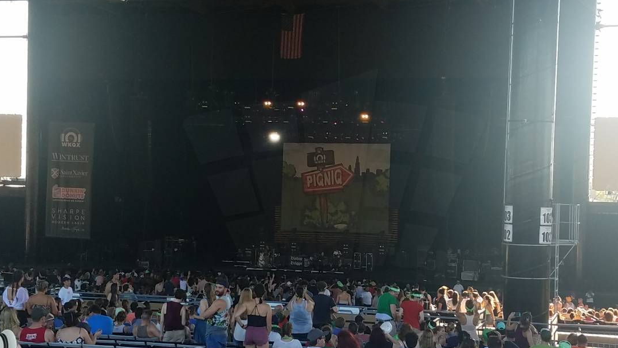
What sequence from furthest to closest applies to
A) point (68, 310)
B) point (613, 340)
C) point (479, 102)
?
point (479, 102)
point (613, 340)
point (68, 310)

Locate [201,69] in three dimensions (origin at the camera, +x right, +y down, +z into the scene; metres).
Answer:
(-3.20, -3.13, 27.25)

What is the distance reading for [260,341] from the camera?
10.0 meters

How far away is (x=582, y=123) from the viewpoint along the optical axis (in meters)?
27.0

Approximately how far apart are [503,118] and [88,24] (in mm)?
12873

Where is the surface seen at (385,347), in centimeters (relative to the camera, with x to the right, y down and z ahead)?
(83, 186, 979)

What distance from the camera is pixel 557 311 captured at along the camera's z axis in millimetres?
19871

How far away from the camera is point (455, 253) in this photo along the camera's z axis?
27.3 metres

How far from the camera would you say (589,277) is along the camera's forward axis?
28.2 metres

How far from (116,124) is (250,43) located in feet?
16.3

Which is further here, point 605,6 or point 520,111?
point 605,6

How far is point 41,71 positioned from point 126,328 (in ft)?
57.4

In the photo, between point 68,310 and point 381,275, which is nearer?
point 68,310

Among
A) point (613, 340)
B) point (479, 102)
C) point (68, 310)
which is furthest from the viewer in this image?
point (479, 102)

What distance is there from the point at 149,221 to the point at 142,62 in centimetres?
503

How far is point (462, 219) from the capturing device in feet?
89.3

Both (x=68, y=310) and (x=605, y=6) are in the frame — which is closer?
(x=68, y=310)

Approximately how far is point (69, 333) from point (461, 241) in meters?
18.8

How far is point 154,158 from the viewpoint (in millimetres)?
28905

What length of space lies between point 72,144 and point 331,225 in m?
8.74

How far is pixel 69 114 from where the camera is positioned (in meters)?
28.2

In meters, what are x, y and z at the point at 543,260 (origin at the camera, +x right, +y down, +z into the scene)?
(4.72, 1.74, 18.14)

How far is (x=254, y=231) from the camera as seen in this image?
30.4m
